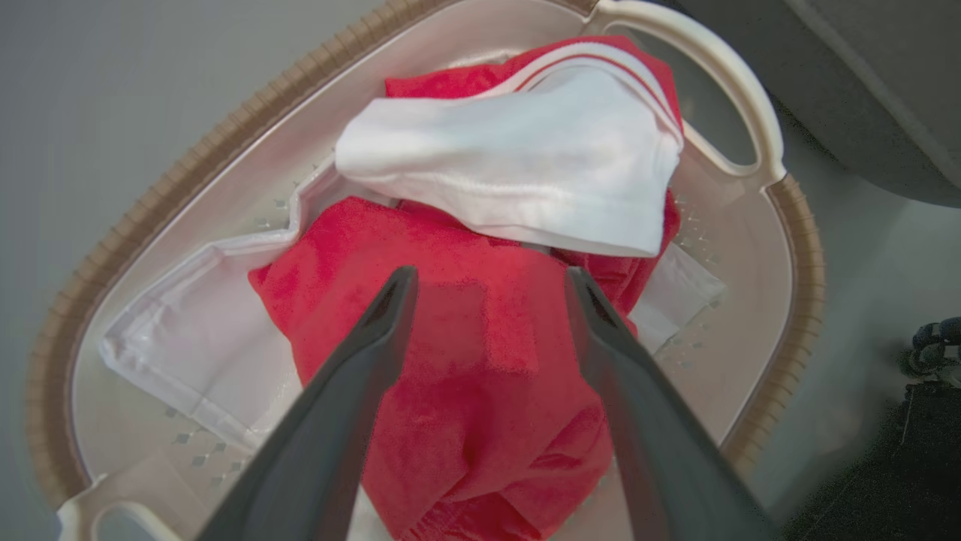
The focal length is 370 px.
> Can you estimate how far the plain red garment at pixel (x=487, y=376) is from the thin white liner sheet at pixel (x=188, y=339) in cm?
13.3 cm
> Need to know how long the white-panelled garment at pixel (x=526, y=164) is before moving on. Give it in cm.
12.5 cm
